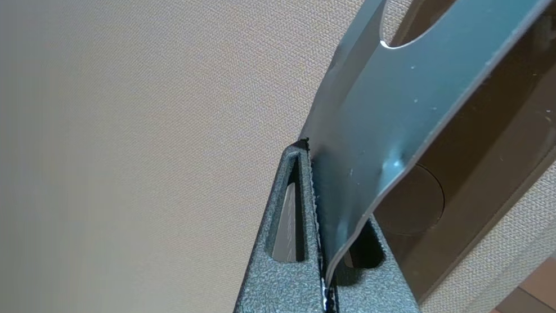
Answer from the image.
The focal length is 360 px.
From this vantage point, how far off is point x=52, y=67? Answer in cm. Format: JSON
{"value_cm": 28.7}
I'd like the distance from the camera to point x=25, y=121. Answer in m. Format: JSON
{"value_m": 0.330}
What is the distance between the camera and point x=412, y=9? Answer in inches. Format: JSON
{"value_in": 5.8}
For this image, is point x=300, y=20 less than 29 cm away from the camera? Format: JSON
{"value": true}
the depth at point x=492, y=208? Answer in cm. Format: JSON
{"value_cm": 15.3}
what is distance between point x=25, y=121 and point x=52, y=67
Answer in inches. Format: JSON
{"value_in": 3.1}
